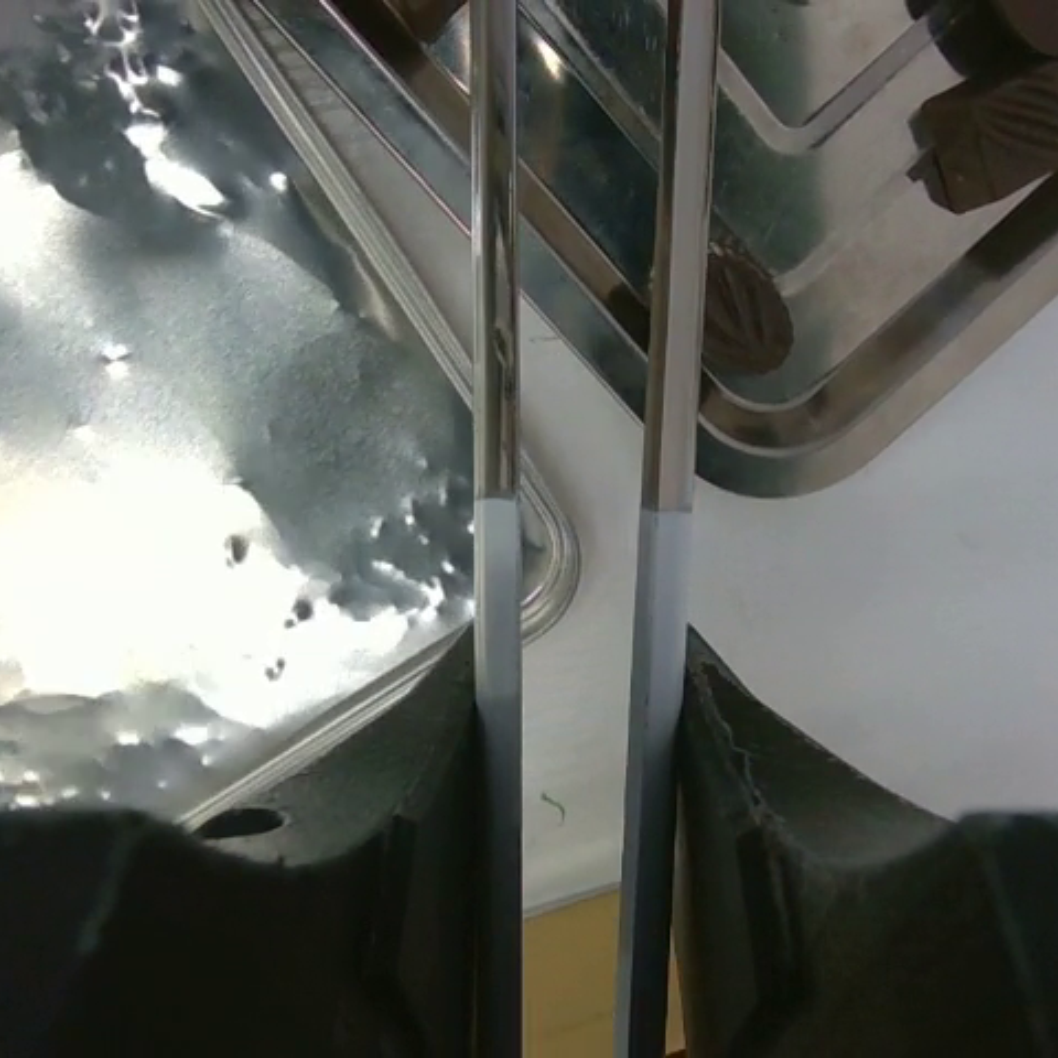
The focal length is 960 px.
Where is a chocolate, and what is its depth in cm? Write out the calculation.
Position in the image: (1001, 137)
Edge pixels: (981, 81), (1006, 197)
Apparent size = sqrt((1006 - 981)**2 + (197 - 81)**2) = 119 px
Actual size ~ 2.5 cm
Depth = focal length * actual size / apparent size = 960 * 2.5 / 119 = 20.2 cm
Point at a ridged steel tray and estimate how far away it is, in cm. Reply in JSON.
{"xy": [67, 424], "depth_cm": 20.7}
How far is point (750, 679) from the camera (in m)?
0.252
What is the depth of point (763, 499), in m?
0.237
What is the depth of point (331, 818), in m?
0.073
